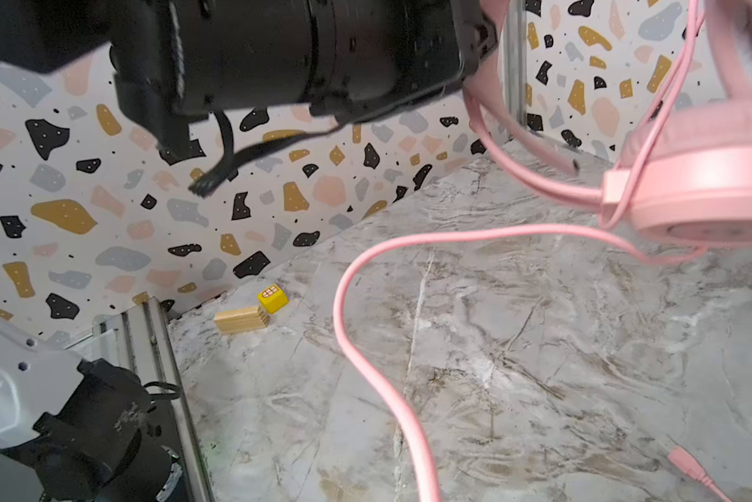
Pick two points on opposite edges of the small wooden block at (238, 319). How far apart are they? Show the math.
True size ≈ 6.8 cm
Edges: (216, 324), (267, 315)
Size in the image = √((267 − 216)² + (324 − 315)²) = 52 px
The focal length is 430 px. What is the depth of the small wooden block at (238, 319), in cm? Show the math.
Distance from the camera = focal length × true size ÷ size in the image = 430 × 6.8 ÷ 52 = 56.2 cm
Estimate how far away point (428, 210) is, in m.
0.710
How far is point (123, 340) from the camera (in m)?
0.599
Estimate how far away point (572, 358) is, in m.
0.471
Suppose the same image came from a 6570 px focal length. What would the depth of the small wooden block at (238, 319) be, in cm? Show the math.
Distance from the camera = focal length × true size ÷ size in the image = 6570 × 6.8 ÷ 52 = 859.2 cm
